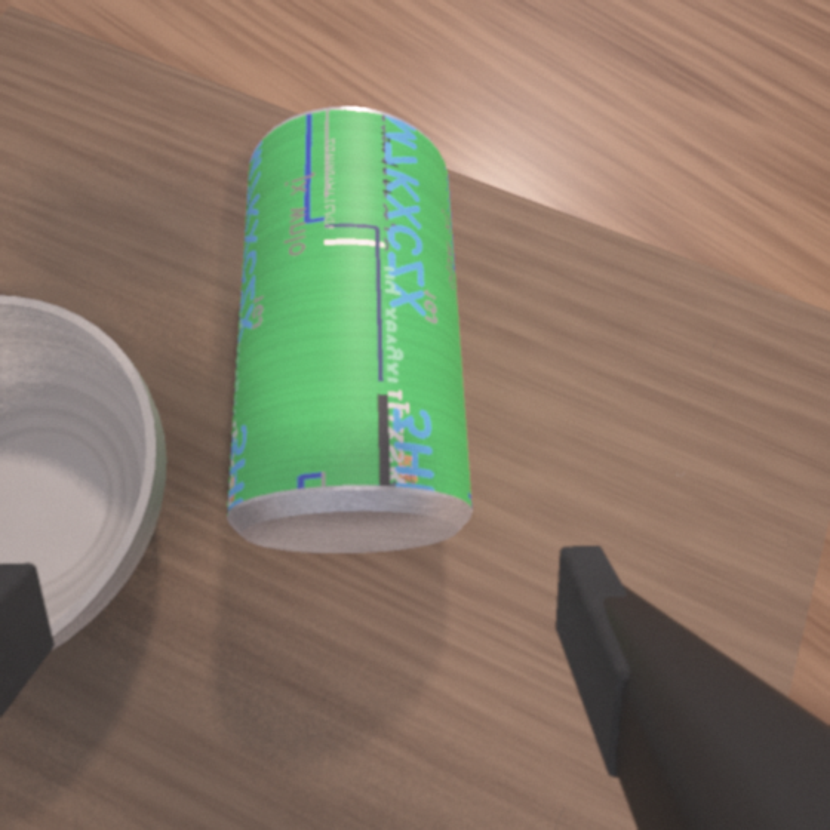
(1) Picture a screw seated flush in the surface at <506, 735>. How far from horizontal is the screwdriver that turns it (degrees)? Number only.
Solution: 90
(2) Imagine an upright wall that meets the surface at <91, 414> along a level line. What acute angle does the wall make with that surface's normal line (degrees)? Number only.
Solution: 39
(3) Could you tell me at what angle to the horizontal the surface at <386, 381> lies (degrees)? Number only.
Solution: 18
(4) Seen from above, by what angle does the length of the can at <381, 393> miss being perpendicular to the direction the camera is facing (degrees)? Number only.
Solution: 88
